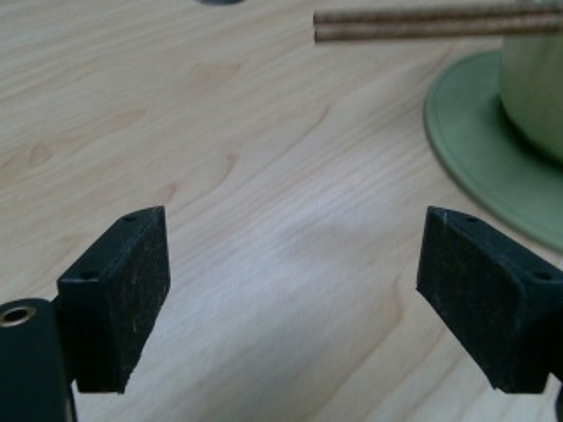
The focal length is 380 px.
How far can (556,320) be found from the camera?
0.067 meters

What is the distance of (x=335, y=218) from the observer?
175 millimetres

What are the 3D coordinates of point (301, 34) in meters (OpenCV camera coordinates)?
(0.013, -0.120, 0.260)

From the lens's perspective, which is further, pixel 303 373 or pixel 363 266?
pixel 363 266

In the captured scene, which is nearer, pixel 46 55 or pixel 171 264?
pixel 171 264

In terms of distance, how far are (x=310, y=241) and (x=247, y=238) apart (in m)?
0.028

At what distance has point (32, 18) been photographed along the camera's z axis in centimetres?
25.9

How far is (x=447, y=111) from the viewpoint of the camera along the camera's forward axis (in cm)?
21.4

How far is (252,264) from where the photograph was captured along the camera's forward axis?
15.9 centimetres

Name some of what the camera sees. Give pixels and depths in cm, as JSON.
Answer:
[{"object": "saucer", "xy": [518, 176], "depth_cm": 18.8}]

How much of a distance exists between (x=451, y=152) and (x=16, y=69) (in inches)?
10.16

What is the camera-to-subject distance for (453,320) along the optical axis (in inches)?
3.35

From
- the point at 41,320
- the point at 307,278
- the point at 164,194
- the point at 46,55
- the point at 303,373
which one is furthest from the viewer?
the point at 46,55

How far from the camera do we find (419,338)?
0.146m

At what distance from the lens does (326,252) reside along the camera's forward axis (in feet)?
0.540

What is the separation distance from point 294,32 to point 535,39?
149 millimetres

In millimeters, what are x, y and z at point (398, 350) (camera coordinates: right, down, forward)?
(43, 51, 143)

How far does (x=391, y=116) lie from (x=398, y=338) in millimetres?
124
